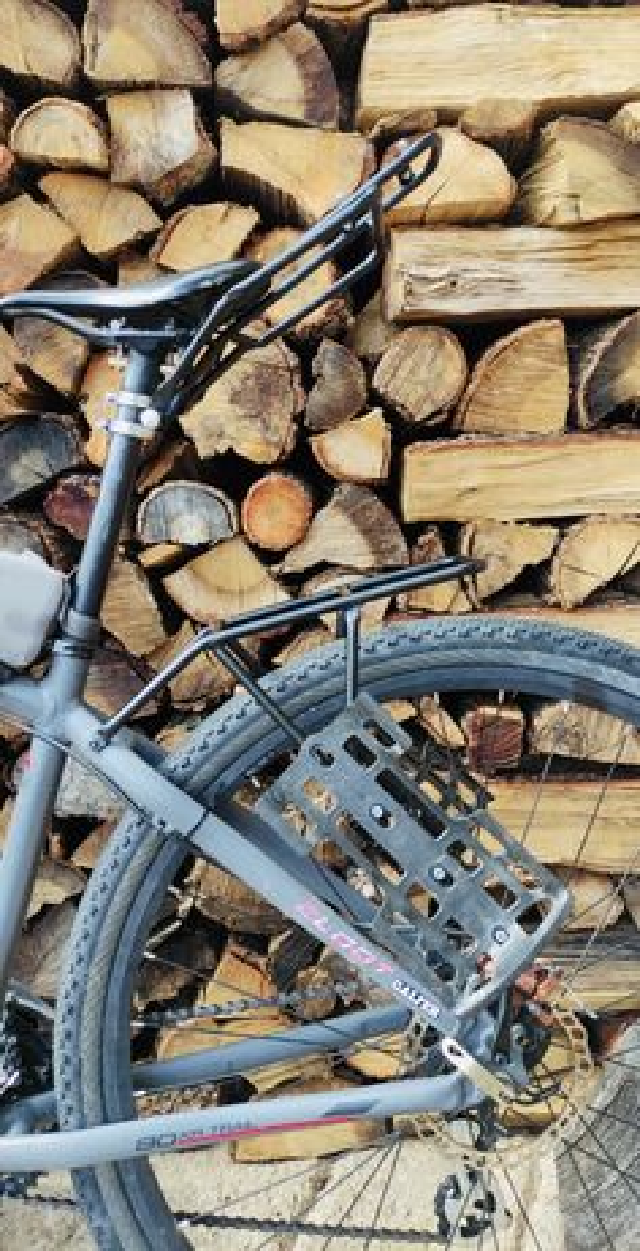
The z-distance from the camera to the split firewood near <294, 166> is one hundred seventy-one centimetres.
Looking through the camera, the surface at <229, 926> is about one hundred ninety centimetres away.
Relative to the camera, the surface at <535, 530> sits at a depth of one hundred seventy-eight centimetres.
In this image, the depth of the surface at <505, 766> is roughly one hundred eighty-four centimetres.
Measured from the camera, the surface at <546, 158> is one hundred seventy-two centimetres away.
